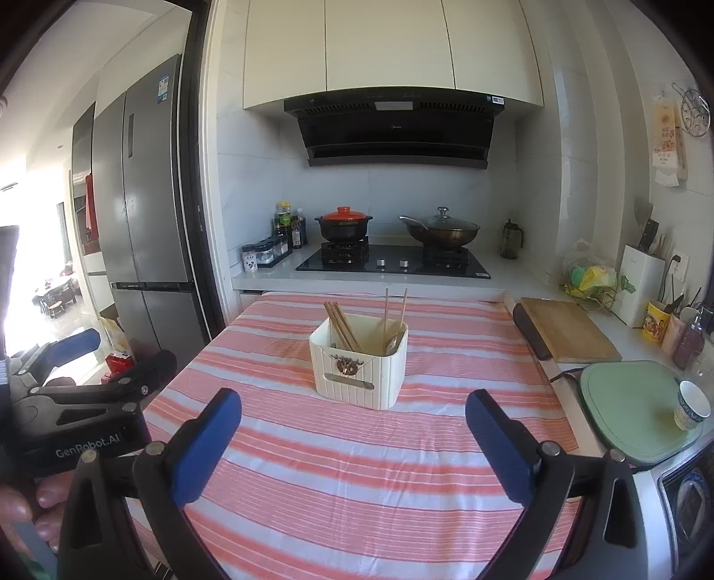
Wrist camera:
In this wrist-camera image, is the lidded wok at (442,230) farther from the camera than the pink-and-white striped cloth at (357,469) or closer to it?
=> farther
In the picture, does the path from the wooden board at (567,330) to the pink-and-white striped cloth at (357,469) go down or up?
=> down
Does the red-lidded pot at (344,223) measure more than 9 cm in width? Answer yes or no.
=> yes
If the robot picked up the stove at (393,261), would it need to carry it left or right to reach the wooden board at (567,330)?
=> right
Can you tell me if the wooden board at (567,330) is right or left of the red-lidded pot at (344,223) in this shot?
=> right
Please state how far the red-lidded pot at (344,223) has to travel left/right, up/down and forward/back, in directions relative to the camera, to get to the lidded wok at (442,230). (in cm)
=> right by 37.1 cm; down by 5.5 cm; back by 12.6 cm
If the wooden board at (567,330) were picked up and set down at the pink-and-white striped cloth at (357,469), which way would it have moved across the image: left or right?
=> left
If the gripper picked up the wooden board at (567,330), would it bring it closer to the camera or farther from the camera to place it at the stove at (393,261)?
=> farther
